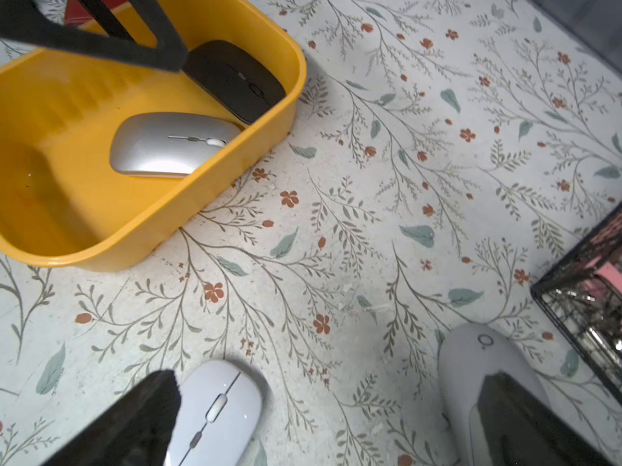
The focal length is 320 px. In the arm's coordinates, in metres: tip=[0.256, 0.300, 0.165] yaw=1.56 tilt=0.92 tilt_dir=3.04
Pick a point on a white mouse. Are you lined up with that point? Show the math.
White mouse: at (216, 415)
Going straight down, the gripper lands at: (310, 380)
Gap right in the picture ≈ -0.060 m
Gap up in the picture ≈ -0.019 m
Picture right, in the arm's axes = (cos(yaw), sin(yaw)) = (cos(1.56), sin(1.56)) = (0.011, 1.000)
Picture up, in the arm's axes = (-sin(yaw), cos(yaw)) = (-1.000, 0.011)
Move = gap right × picture right + gap up × picture up = -0.060 × (0.011, 1.000) + (-0.019) × (-1.000, 0.011) = (0.018, -0.060) m
Target = tip + move = (0.256, 0.300) + (0.018, -0.060) = (0.274, 0.240) m
Length of the move = √(0.018² + (-0.060)²) = 0.063 m
Lined up (within 0.02 m)? 0.063 ≥ 0.02, so no
